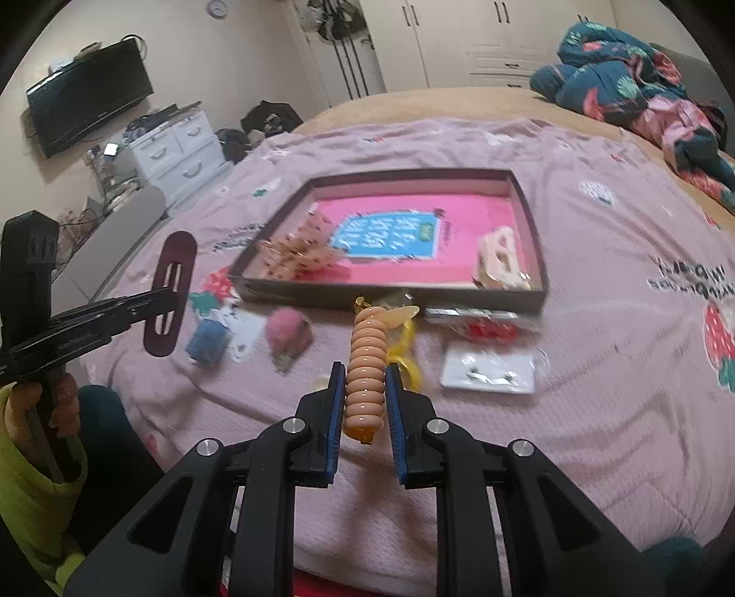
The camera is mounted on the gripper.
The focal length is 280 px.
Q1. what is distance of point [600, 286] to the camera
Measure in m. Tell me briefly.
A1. The camera depth at point [600, 286] is 0.195 meters.

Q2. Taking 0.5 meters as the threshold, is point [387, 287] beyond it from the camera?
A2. No.

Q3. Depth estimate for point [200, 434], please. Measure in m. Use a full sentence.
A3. The estimated depth of point [200, 434] from the camera is 0.193 meters.

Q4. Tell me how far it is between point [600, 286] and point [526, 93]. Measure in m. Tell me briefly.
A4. Going straight from point [600, 286] to point [526, 93] covers 1.474 meters.

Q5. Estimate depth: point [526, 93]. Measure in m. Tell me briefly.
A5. Along the camera's viewing axis, point [526, 93] is 0.983 meters out.

